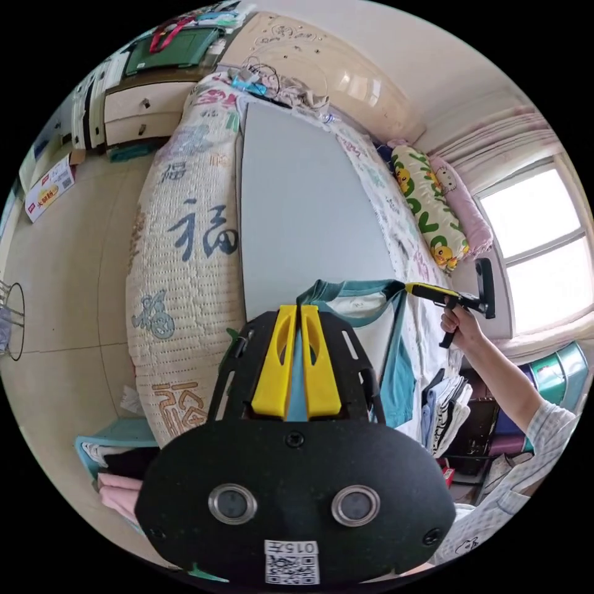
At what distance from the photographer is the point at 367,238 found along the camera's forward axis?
0.534 m

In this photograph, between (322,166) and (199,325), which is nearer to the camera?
(199,325)

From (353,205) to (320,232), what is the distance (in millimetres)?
265

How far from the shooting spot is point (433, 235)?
1.029 meters

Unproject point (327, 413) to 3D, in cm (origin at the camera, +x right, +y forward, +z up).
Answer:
(1.1, 6.0, -4.4)

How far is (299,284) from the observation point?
344 mm

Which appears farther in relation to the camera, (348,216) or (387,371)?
(348,216)

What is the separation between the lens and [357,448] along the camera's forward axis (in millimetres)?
42

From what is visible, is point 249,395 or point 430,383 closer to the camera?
point 249,395

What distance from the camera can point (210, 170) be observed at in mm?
305

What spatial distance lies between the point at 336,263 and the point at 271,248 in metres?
0.173

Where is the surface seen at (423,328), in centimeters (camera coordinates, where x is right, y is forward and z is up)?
(54.6, 63.7, -11.0)

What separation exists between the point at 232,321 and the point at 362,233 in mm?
479

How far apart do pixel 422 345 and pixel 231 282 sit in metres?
0.758

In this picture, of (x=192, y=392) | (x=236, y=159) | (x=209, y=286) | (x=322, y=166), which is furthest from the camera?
(x=322, y=166)

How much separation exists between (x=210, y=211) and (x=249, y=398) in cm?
35.9

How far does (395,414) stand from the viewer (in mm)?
413

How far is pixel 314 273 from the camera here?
369 mm

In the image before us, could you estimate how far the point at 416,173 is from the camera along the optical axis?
3.295 feet

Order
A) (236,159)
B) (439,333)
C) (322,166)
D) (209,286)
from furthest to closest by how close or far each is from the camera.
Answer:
(439,333) → (322,166) → (236,159) → (209,286)

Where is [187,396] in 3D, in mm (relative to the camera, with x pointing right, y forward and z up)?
(-174, 217, -146)

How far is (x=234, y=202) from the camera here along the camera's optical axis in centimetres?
32.4

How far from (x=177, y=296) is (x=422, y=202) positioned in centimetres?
162.9
